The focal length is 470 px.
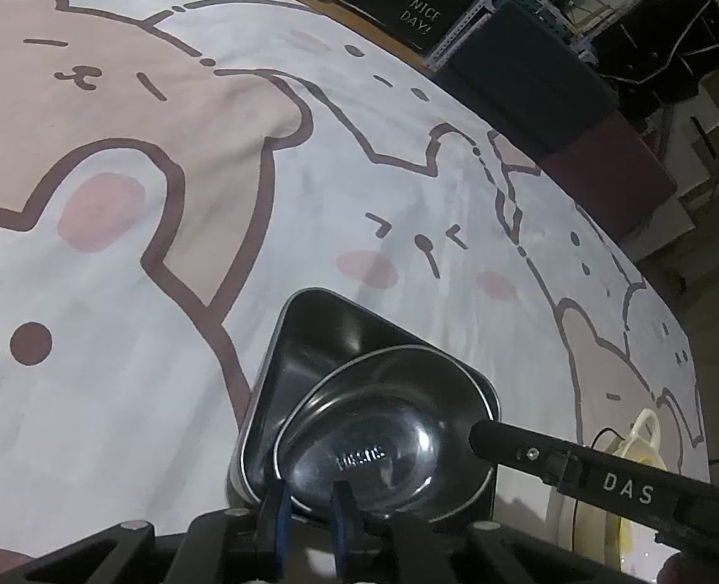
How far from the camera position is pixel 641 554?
315 millimetres

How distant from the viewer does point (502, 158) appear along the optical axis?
1.797 ft

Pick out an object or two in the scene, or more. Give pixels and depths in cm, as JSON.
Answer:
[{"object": "round steel bowl", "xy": [376, 427], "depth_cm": 19.0}, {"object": "square steel dish", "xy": [313, 333], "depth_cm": 22.2}]

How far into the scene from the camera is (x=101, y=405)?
18.3cm

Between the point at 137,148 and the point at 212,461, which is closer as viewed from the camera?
the point at 212,461

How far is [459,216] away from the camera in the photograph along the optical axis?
418mm

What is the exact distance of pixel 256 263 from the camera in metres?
0.269

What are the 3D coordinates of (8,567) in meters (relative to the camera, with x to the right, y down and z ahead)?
(-0.141, 0.104, 0.125)

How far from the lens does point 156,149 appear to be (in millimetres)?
270

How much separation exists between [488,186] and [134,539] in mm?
475

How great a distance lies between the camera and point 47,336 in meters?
0.183

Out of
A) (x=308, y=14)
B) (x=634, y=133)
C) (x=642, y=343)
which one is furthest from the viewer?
(x=634, y=133)

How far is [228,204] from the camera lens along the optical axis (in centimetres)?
27.9

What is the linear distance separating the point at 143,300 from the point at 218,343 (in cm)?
4.5

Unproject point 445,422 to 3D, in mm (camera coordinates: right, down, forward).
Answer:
(39, 57, 201)

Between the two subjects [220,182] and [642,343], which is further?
[642,343]

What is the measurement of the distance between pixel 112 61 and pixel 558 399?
451 mm

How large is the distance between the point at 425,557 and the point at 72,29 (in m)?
0.415
